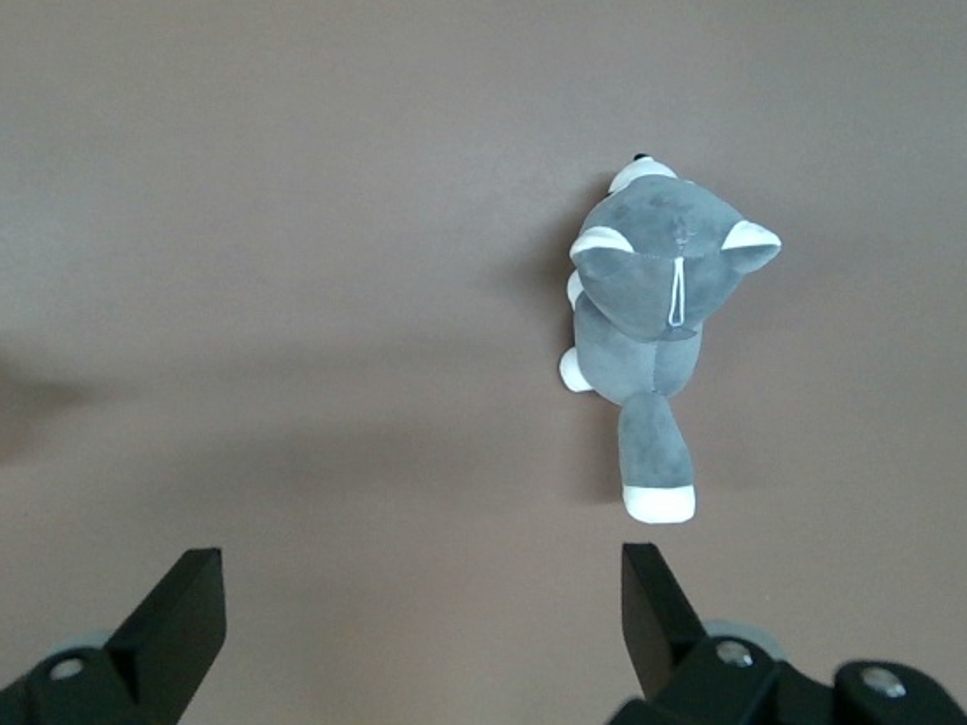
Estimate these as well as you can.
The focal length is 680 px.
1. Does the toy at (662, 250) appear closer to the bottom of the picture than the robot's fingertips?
no
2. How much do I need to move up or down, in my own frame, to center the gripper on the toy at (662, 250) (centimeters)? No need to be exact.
7 cm up
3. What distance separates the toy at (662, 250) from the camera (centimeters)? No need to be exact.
~44 cm
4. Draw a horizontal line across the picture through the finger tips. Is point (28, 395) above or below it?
above
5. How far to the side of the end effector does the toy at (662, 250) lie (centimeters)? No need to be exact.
14 cm to the right
